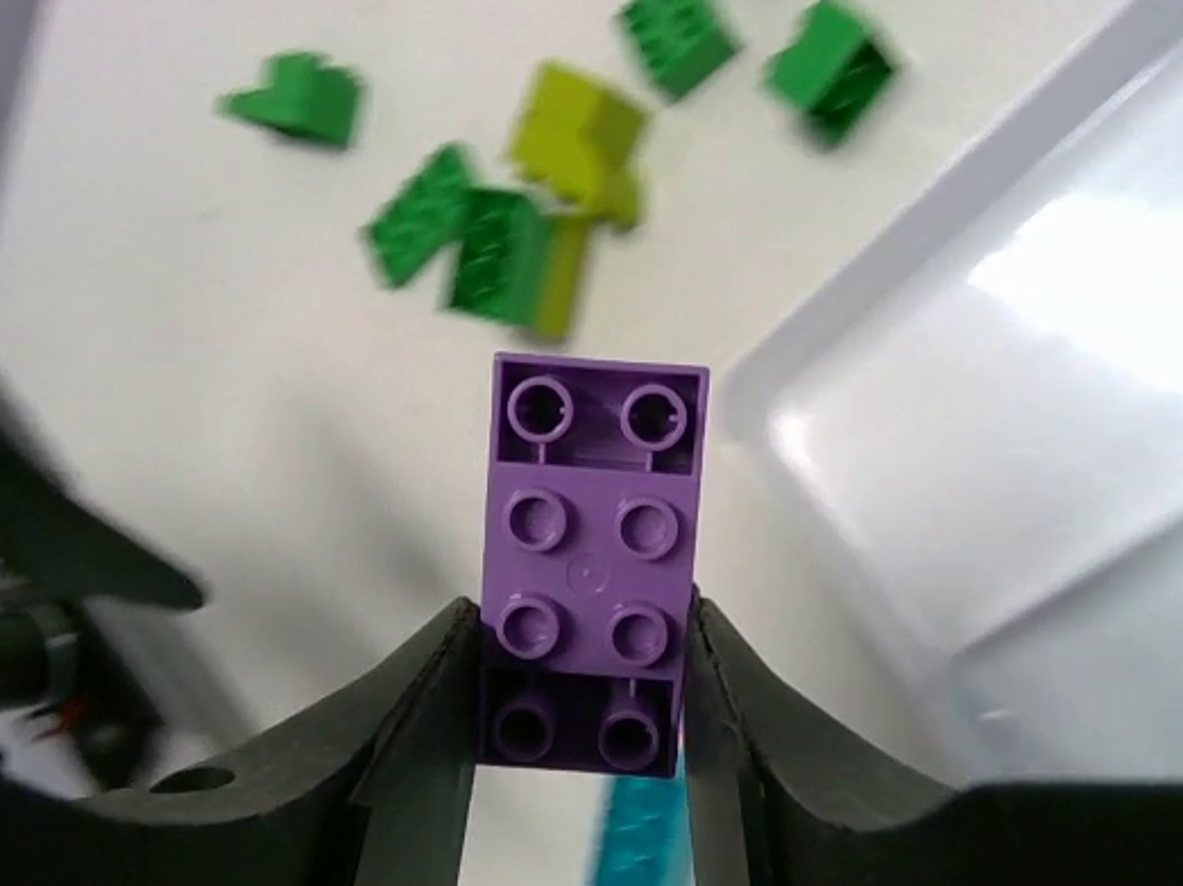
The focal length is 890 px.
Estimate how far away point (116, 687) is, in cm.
53.9
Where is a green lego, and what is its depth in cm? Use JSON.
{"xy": [674, 26], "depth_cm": 30.0}
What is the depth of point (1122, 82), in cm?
24.1
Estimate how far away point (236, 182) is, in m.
0.475
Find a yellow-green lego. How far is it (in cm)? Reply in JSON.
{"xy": [567, 257], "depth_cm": 33.7}
